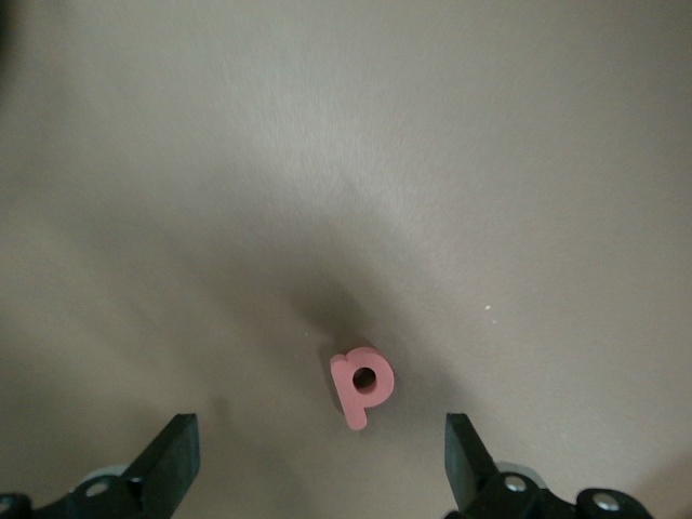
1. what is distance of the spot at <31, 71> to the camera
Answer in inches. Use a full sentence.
Seen from the camera, the spot at <31, 71> lies at a depth of 6.3 inches.
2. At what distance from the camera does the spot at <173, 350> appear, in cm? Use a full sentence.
Looking through the camera, the spot at <173, 350> is about 17.6 centimeters away.
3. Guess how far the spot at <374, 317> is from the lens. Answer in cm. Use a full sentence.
The spot at <374, 317> sits 18.0 centimeters from the camera.
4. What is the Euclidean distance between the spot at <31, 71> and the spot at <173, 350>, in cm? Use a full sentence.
The direct distance between the spot at <31, 71> and the spot at <173, 350> works out to 12.2 centimeters.
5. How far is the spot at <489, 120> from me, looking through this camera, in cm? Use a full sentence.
In this image, the depth of the spot at <489, 120> is roughly 17.3 centimeters.
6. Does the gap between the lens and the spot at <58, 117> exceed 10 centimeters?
yes
